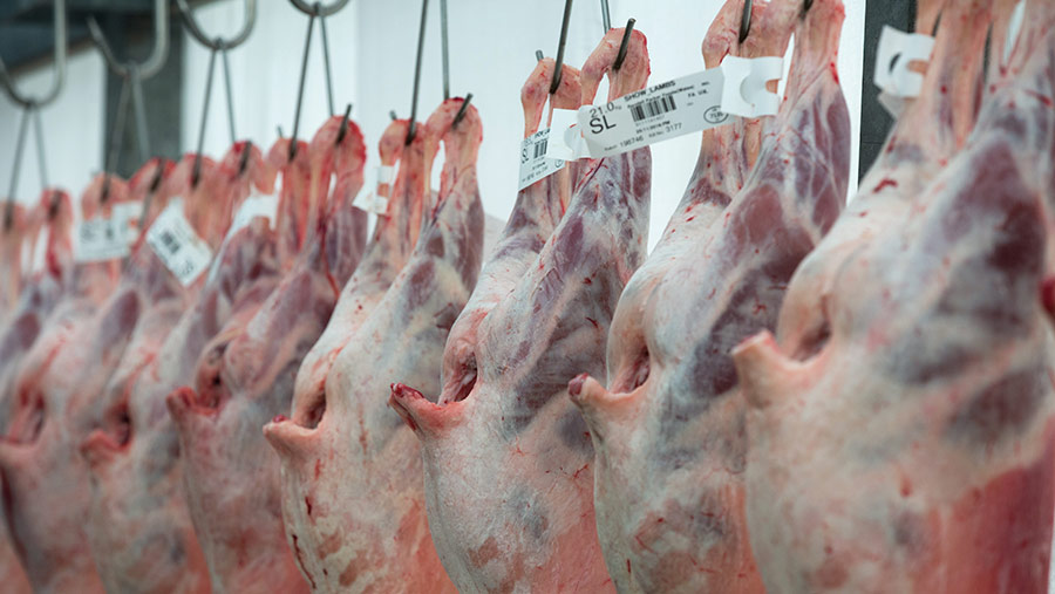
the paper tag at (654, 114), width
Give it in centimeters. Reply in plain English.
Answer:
Edge to edge, the paper tag at (654, 114) spans 4.2 centimeters.
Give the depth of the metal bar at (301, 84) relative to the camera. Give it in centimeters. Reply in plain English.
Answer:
Measured from the camera, the metal bar at (301, 84) is 208.6 centimeters away.
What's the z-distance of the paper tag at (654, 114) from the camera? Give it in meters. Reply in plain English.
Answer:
The camera is separated from the paper tag at (654, 114) by 1.621 meters.
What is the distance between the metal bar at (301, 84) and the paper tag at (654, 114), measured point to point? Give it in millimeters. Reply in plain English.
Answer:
The Euclidean distance from the metal bar at (301, 84) to the paper tag at (654, 114) measures 578 millimeters.
